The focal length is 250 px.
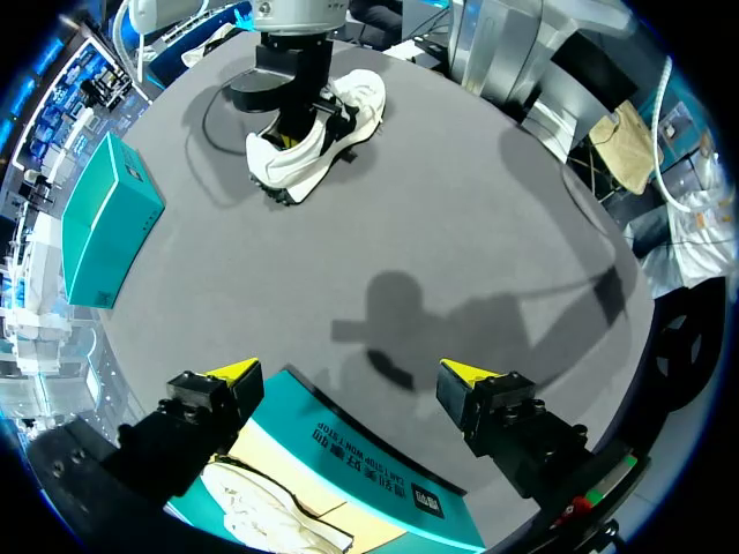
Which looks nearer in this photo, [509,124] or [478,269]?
[478,269]

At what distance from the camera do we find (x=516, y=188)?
33.0cm

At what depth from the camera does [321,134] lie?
0.914 feet

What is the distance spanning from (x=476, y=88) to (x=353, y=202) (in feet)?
2.196

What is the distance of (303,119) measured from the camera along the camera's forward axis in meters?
0.270

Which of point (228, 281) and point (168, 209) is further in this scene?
point (168, 209)

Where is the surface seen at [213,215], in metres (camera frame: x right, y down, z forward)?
(-0.257, -0.106, 0.355)

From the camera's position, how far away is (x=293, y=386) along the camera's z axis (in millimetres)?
283

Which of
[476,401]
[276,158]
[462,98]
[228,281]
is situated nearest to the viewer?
[476,401]

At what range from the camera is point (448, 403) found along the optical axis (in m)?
0.095

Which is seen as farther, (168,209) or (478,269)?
(168,209)

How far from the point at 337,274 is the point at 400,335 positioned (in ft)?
0.378

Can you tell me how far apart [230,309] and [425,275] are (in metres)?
0.287

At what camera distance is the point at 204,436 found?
5.0 cm

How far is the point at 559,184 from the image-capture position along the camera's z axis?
328 millimetres

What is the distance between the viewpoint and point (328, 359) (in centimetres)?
30.9

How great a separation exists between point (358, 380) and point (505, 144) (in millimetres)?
465

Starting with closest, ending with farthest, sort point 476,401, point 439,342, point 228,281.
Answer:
point 476,401
point 439,342
point 228,281

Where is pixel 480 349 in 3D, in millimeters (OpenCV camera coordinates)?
(162, 100, 298)

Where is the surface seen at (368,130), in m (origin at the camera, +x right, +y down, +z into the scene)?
(0.010, -0.234, 0.344)

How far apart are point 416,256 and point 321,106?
0.228 m

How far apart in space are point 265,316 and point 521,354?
1.236 ft

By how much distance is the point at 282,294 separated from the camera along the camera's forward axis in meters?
0.326
